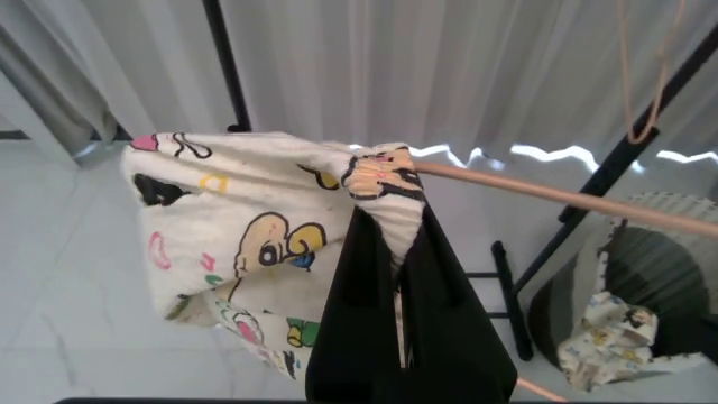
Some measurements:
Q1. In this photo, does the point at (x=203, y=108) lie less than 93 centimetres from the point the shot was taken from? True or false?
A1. False.

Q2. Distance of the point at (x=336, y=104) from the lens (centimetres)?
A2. Looks like 140.9 centimetres.

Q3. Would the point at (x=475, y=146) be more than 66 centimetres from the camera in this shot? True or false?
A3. True.

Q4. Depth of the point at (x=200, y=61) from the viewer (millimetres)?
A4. Around 1247 millimetres.

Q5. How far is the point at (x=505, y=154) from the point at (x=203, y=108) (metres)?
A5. approx 1.242 metres

